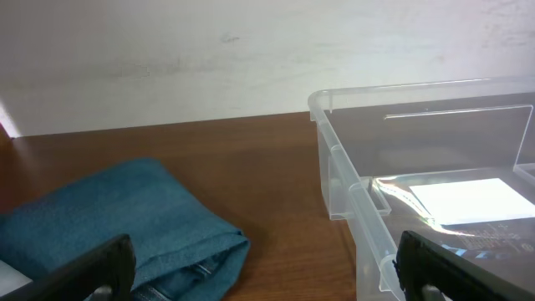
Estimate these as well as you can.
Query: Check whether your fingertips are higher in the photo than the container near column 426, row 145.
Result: Nope.
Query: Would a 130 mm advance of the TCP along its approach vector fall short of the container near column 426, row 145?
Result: Yep
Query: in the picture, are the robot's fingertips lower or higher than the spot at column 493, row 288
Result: The robot's fingertips are higher in the picture.
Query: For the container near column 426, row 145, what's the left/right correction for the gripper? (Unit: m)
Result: The side-to-side move that centers the gripper on the container near column 426, row 145 is 0.217 m right.
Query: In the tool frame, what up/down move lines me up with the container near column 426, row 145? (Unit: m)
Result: The up/down offset of the container near column 426, row 145 from the tool axis, in the gripper's own frame, is 0.082 m down.
